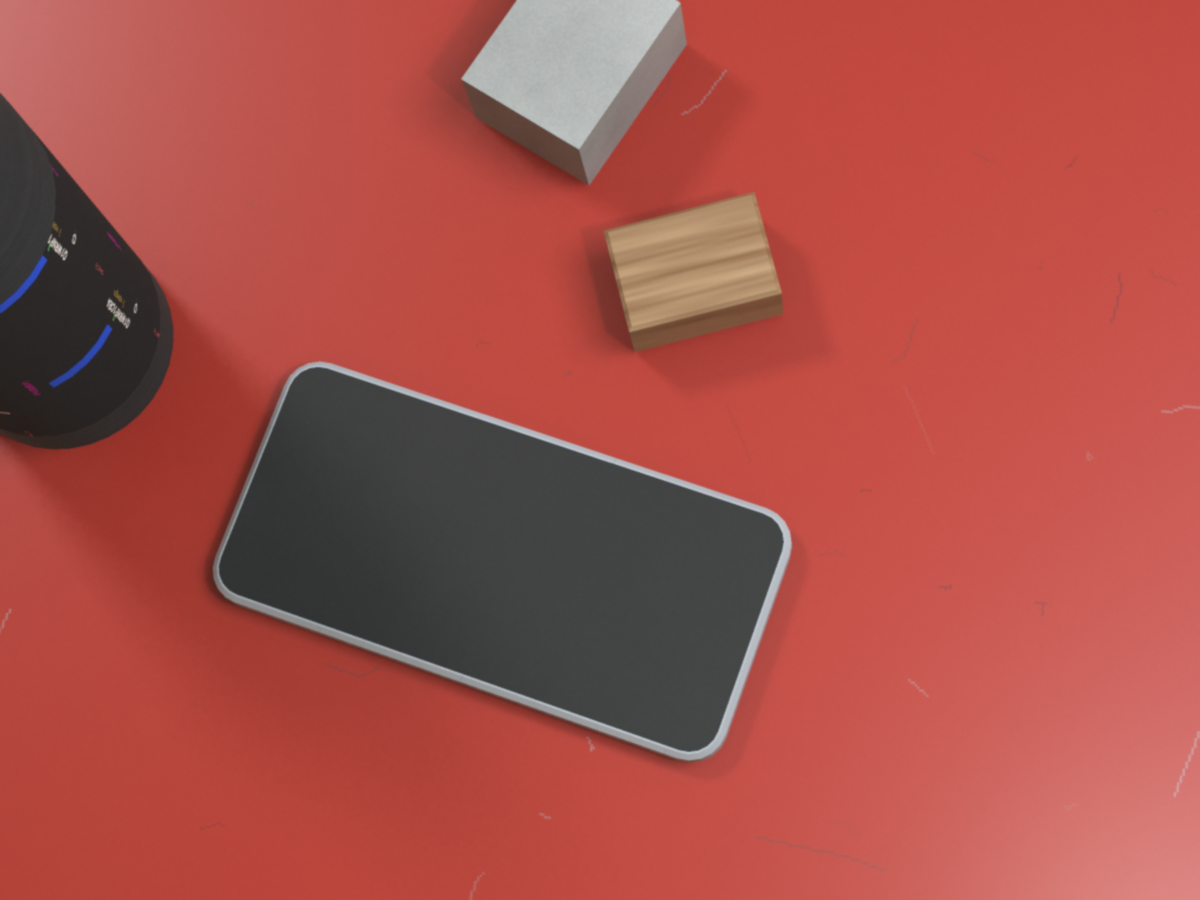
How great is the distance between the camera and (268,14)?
2.496 ft

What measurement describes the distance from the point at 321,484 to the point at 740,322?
126 mm

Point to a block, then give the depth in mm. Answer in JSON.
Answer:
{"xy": [574, 75], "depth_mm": 716}

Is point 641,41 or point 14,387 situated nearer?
point 14,387

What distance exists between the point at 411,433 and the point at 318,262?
6.2 centimetres

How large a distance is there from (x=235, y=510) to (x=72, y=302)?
0.09 m

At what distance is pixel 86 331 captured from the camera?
26.38 inches

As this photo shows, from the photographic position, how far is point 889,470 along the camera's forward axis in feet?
2.32

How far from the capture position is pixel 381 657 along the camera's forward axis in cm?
70.9

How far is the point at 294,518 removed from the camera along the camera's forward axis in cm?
71.3

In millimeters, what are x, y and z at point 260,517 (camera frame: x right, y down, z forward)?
(-95, 19, 714)

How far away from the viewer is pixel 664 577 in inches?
27.50

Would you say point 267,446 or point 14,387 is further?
point 267,446

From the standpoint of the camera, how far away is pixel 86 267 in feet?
2.15

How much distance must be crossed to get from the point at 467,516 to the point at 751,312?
3.83 inches

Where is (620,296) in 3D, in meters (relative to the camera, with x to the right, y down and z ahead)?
(0.006, -0.042, 0.707)

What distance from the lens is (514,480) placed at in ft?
2.33
